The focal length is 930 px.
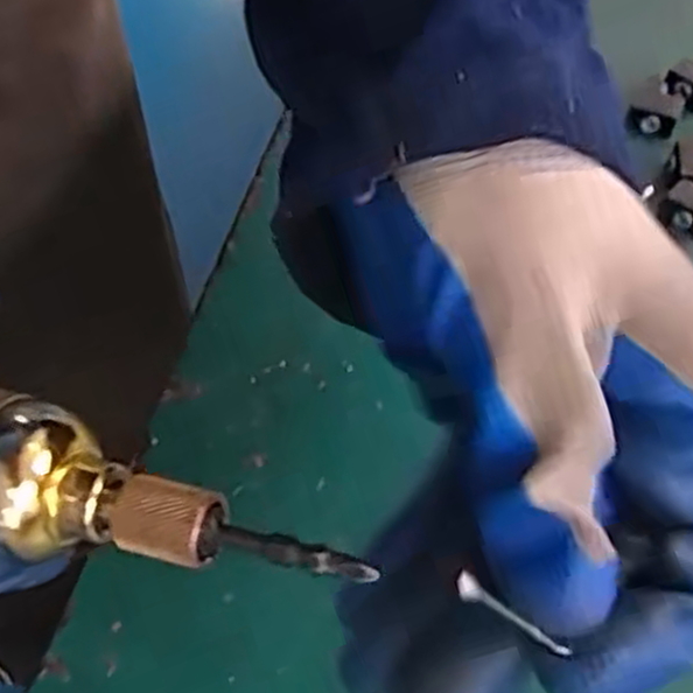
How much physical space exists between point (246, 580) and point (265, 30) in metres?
0.15

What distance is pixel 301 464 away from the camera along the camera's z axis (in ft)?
0.97

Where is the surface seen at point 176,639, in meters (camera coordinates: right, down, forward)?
(-0.050, 0.085, 0.265)

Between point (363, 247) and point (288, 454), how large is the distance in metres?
0.10

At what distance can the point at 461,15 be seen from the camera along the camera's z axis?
0.587ft

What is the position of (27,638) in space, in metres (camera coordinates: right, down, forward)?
(-0.293, 0.268, 0.828)

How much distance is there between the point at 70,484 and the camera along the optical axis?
210mm

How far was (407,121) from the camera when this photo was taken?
17.9 centimetres

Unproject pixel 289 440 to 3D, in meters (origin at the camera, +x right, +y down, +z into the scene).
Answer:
(-0.019, 0.031, 0.300)

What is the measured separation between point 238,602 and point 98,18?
0.34 metres

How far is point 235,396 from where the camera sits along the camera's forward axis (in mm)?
310

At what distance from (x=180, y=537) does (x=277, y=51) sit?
0.12 m

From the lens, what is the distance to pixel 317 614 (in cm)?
26.8

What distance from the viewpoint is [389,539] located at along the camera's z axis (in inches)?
8.75

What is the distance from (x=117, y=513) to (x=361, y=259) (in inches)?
3.25

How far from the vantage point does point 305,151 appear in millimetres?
223

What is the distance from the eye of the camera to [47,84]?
478 mm
